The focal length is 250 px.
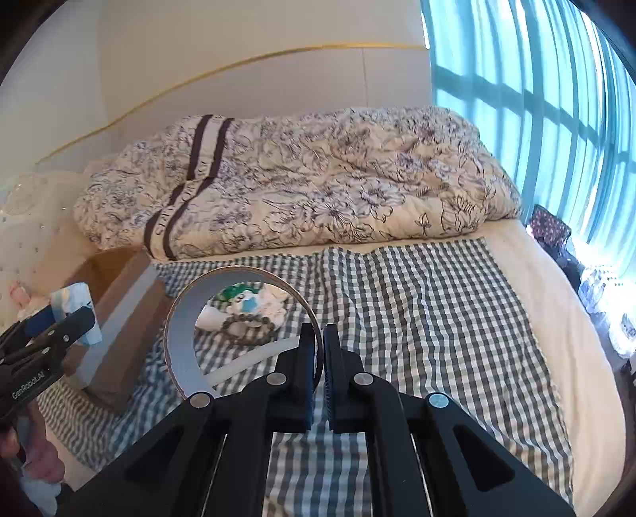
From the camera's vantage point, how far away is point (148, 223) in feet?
1.998

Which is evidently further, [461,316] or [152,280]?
[152,280]

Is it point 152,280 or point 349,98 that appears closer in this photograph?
point 152,280

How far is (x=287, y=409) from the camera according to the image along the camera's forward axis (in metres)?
0.068

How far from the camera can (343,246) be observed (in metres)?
0.522

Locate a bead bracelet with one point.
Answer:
[251, 326]

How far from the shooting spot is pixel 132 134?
1.093 meters

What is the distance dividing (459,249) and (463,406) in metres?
0.316

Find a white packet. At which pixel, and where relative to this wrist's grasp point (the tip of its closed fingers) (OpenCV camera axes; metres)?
[254,300], offset (-0.096, 0.014, 0.233)

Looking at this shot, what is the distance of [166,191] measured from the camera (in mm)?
749

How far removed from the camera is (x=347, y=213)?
501 millimetres

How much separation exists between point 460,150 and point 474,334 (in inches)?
19.95

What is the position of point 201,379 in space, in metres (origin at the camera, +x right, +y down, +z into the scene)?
(-0.073, 0.071, 0.130)

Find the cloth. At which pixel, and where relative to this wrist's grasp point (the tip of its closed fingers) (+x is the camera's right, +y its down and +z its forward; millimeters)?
(417, 318), offset (148, 40, 209)

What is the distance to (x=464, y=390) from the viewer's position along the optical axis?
0.240 m

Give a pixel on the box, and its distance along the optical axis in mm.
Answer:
[119, 318], 287 mm

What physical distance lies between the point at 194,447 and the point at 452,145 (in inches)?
29.61

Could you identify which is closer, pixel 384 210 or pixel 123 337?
pixel 123 337

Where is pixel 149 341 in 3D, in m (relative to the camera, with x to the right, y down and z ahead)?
(-0.304, 0.133, 0.354)

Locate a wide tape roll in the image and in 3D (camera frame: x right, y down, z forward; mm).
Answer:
(187,350), at (-85, 55, 138)

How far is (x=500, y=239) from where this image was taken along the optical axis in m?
0.442

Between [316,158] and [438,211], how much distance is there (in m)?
0.426
